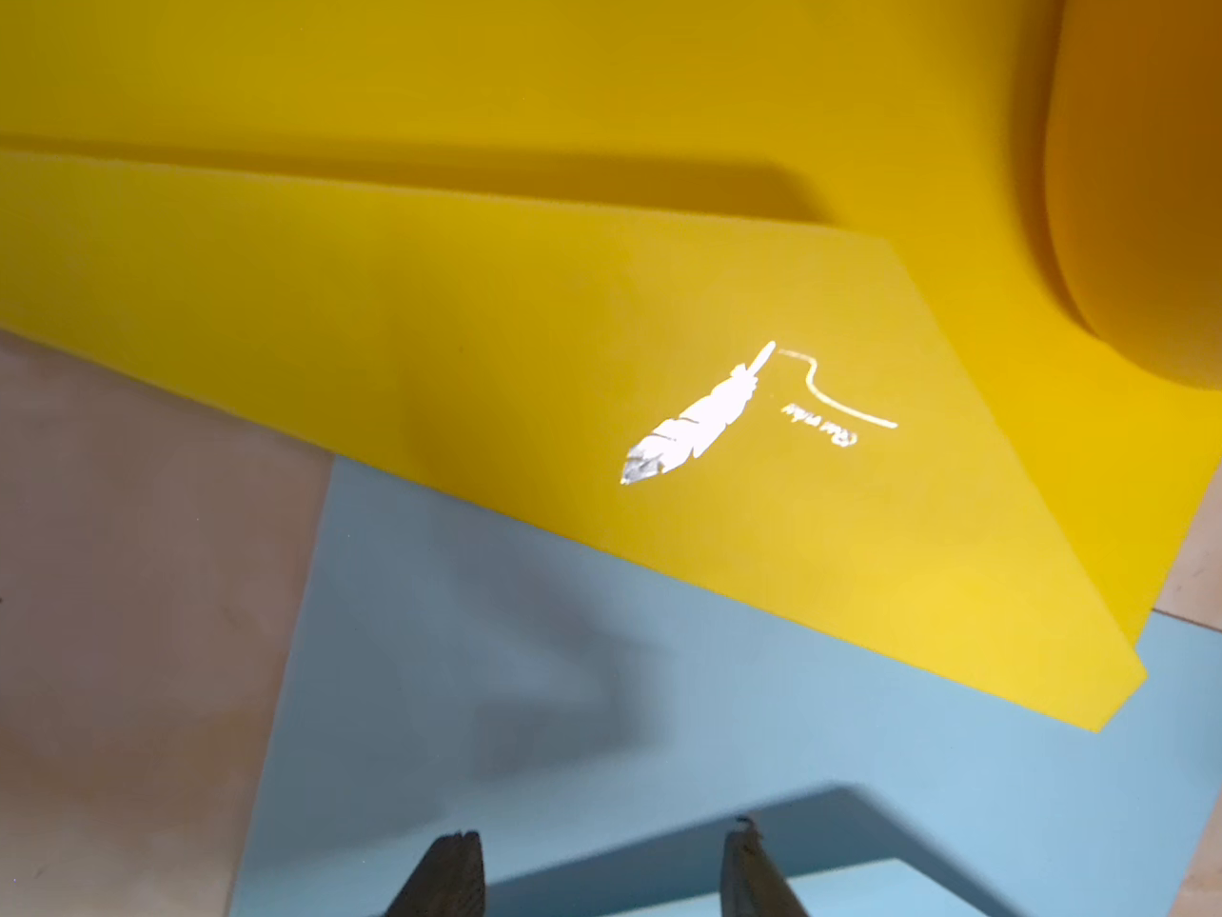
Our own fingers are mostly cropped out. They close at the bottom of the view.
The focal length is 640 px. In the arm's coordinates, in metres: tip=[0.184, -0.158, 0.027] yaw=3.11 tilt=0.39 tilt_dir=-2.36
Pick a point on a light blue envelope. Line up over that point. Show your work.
Light blue envelope: pixel (525, 692)
Where the gripper would land: (558, 799)
Gap right in the image ≈ -0.006 m
Gap up in the image ≈ 0.020 m
Image right, in the arm's axes = (cos(yaw), sin(yaw)) = (cos(3.11), sin(3.11)) = (-1.000, 0.032)
Image up, in the arm's axes = (-sin(yaw), cos(yaw)) = (-0.032, -1.000)
Move = gap right × image right + gap up × image up = -0.006 × (-1.000, 0.032) + 0.020 × (-0.032, -1.000) = (0.005, -0.020) m
New position = tip + move = (0.184, -0.158) + (0.005, -0.020) = (0.189, -0.178) m
Distance to move = √(0.005² + (-0.020)²) = 0.021 m
Lined up already (within 0.02 m)? 0.021 ≥ 0.02, so no
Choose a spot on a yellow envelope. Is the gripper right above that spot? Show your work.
Yellow envelope: pixel (722, 113)
Where the gripper would land: (558, 799)
Gap right in the image ≈ 0.026 m
Gap up in the image ≈ 0.104 m
Image right, in the arm's axes = (cos(yaw), sin(yaw)) = (cos(3.11), sin(3.11)) = (-1.000, 0.032)
Image up, in the arm's axes = (-sin(yaw), cos(yaw)) = (-0.032, -1.000)
Move = gap right × image right + gap up × image up = 0.026 × (-1.000, 0.032) + 0.104 × (-0.032, -1.000) = (-0.029, -0.103) m
New position = tip + move = (0.184, -0.158) + (-0.029, -0.103) = (0.155, -0.261) m
Distance to move = √((-0.029)² + (-0.103)²) = 0.107 m
Lined up (within 0.02 m)? 0.107 ≥ 0.02, so no
